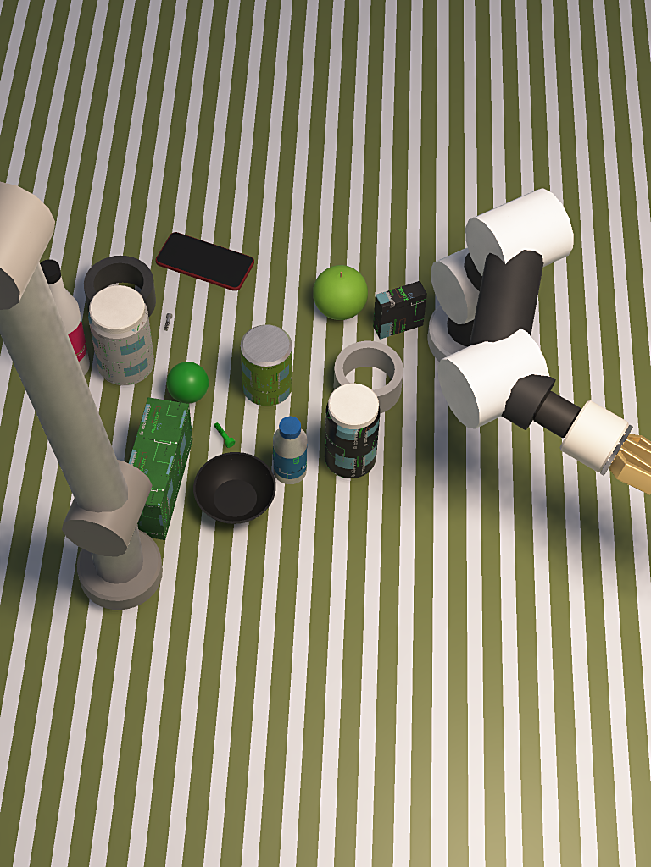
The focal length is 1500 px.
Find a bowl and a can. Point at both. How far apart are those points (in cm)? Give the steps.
Bowl: at (234, 488), depth ≈ 213.4 cm
Can: at (266, 365), depth ≈ 212.4 cm
Difference across the image ≈ 18.0 cm
Depth difference = 213.4 − 212.4 = 1.0 cm
Total distance = √(difference across the image² + depth difference²) = √(18.0² + 1.0²) = 18.0 cm
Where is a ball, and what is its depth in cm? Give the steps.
Position in the image: (187, 382)
Opposite edges: (173, 397), (202, 367)
Apparent size = √((202 − 173)² + (397 − 367)²) = 42 px
Actual size ≈ 6.0 cm
Depth = focal length × actual size ÷ apparent size = 1500 × 6.0 ÷ 42 = 214.3 cm
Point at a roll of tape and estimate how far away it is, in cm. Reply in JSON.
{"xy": [374, 359], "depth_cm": 224.0}
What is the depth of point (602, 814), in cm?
189.1
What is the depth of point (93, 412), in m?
1.724
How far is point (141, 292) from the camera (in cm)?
226.4
